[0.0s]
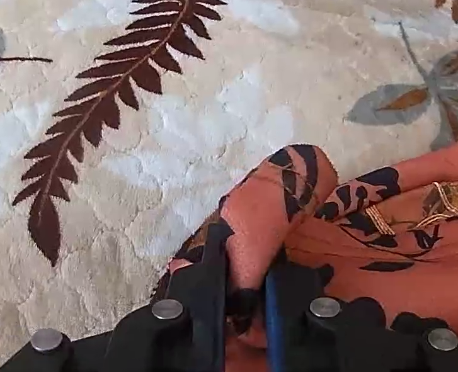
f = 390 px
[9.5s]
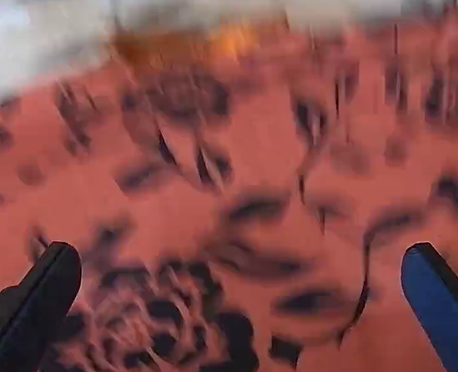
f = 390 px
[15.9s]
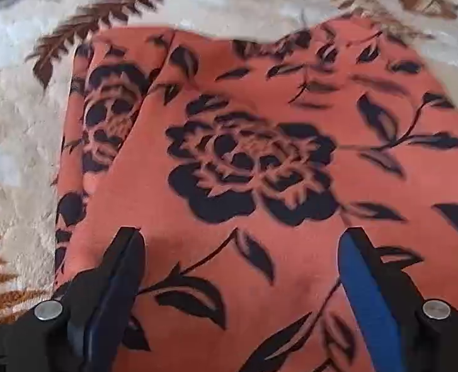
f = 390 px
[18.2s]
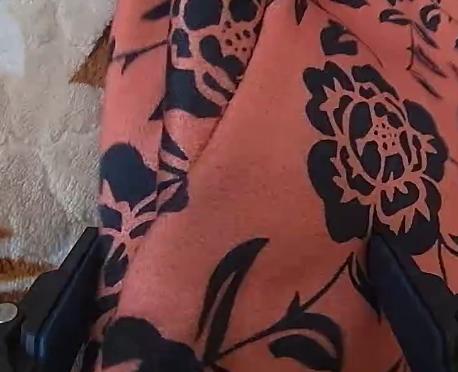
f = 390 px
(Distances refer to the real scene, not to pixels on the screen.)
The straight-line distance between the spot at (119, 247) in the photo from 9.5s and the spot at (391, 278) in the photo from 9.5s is 10.2 centimetres.
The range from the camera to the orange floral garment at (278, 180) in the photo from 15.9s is 15.6 centimetres.
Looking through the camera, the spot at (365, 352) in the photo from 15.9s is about 11.7 centimetres away.
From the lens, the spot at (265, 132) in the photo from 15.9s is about 17.7 centimetres away.
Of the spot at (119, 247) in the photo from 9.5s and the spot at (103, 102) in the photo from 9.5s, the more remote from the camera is the spot at (103, 102) in the photo from 9.5s.
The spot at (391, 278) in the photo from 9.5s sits 13.0 centimetres from the camera.
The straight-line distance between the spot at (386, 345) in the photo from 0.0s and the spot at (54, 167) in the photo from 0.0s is 15.7 centimetres.
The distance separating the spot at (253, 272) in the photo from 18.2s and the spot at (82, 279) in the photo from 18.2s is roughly 4.1 centimetres.
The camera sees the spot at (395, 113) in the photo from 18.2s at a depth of 13.4 centimetres.
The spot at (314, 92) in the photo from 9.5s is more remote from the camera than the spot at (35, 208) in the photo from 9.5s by 3.9 centimetres.
